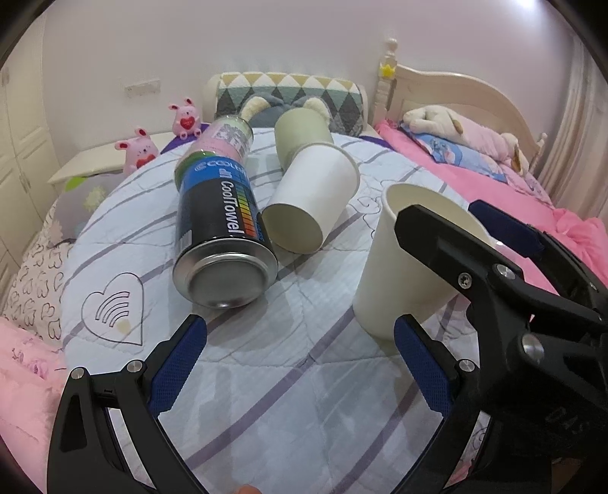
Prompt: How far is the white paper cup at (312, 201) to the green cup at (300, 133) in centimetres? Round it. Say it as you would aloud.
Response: Thirteen centimetres.

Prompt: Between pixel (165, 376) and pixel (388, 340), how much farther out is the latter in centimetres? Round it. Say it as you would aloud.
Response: Eight centimetres.

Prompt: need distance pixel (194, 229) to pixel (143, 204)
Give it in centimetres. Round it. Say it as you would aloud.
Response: Sixteen centimetres.

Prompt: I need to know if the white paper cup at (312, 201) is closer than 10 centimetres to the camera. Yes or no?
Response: No.

